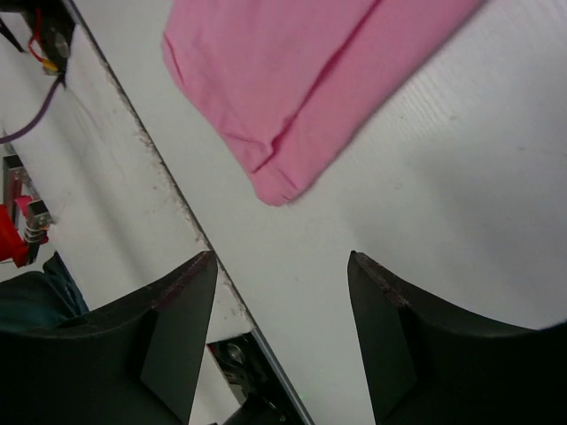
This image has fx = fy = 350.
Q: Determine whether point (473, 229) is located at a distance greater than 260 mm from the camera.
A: No
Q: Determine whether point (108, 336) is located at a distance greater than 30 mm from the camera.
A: Yes
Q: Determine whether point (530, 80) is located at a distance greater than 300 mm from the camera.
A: No
